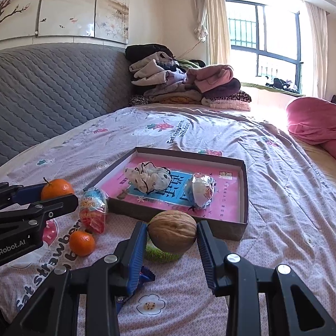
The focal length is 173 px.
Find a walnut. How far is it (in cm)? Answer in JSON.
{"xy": [172, 231], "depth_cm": 10.7}
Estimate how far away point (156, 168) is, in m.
0.369
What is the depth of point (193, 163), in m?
0.447
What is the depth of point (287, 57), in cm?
211.4
